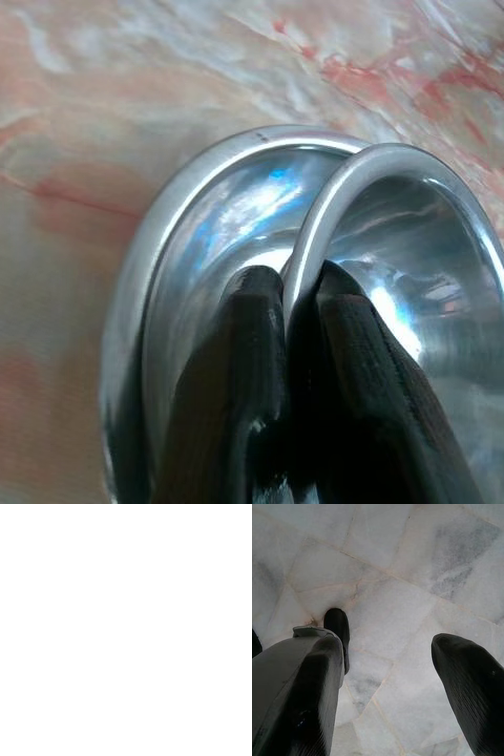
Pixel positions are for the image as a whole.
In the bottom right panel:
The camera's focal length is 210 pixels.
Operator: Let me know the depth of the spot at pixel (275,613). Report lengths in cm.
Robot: Approximately 61.0cm.
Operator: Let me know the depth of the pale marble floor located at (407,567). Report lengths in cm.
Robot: Approximately 62.5cm.
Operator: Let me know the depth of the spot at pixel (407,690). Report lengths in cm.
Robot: Approximately 67.4cm.
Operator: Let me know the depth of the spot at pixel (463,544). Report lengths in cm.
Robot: Approximately 63.3cm.
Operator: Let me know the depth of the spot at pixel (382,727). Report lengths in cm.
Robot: Approximately 68.4cm.
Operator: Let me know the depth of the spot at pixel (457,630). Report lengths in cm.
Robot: Approximately 66.2cm.
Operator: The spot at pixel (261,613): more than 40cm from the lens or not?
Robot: Yes.
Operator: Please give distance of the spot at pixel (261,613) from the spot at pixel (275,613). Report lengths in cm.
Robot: Approximately 4.4cm.
